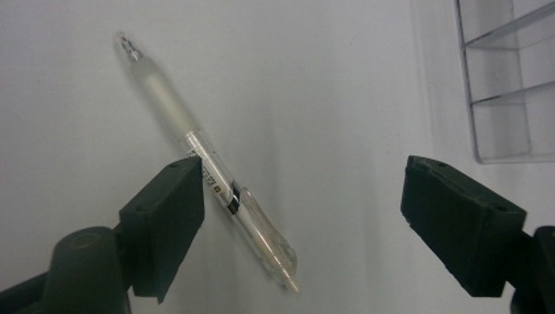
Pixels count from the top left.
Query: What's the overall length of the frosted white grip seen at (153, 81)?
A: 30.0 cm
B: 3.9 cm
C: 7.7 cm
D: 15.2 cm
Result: B: 3.9 cm
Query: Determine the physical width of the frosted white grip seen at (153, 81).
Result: 1.1 cm
